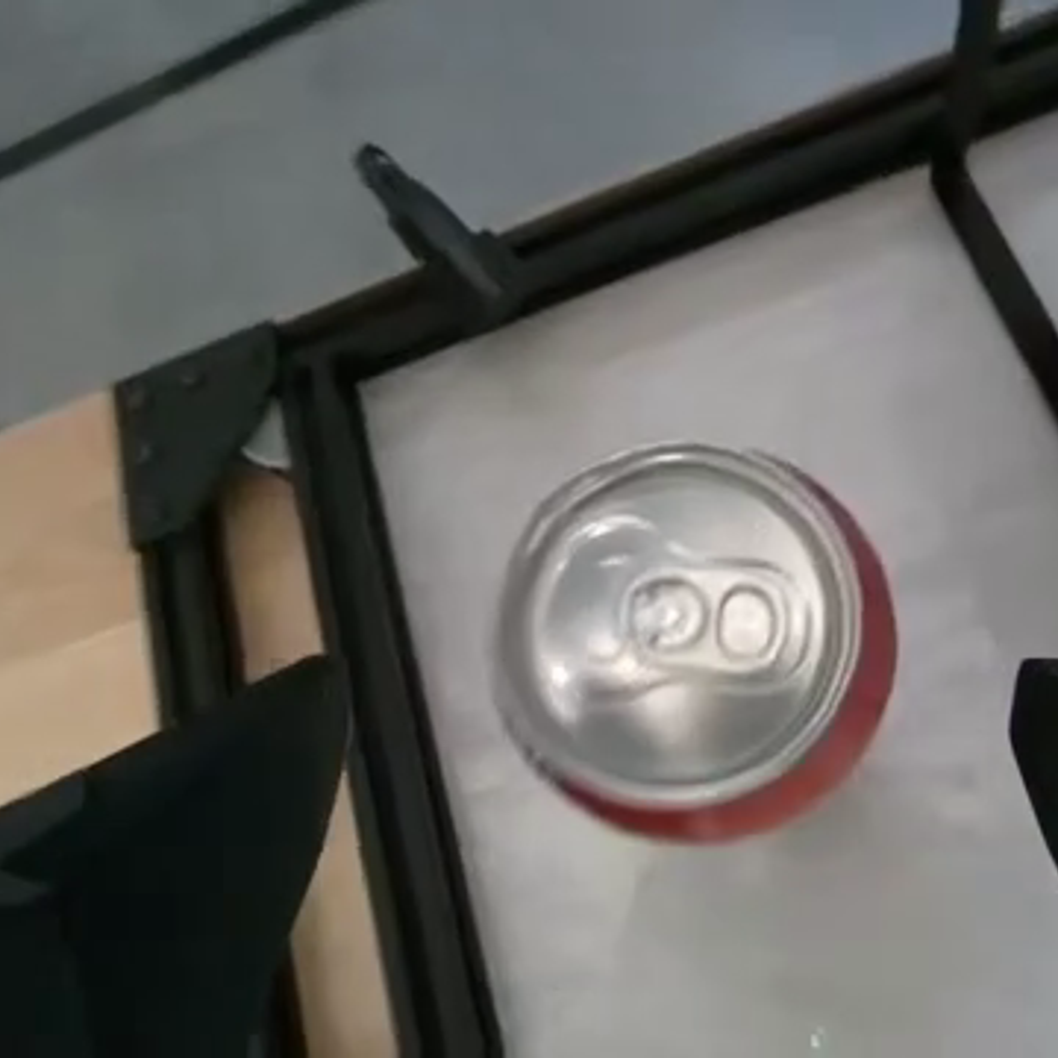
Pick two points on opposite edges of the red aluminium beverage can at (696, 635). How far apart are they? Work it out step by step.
Actual size ≈ 5.8 cm
Edge pixels: (696, 445), (696, 839)
Size in the image = 839 - 445 = 394 px
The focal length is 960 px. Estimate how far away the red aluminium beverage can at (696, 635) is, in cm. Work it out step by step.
Distance from the camera = focal length × actual size / size in the image = 960 × 5.8 / 394 = 14.1 cm
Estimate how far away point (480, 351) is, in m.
0.30
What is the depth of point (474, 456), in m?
0.29
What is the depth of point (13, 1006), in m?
0.06
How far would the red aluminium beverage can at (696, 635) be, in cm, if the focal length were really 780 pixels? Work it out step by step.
Distance from the camera = focal length × actual size / size in the image = 780 × 5.8 / 394 = 11.5 cm
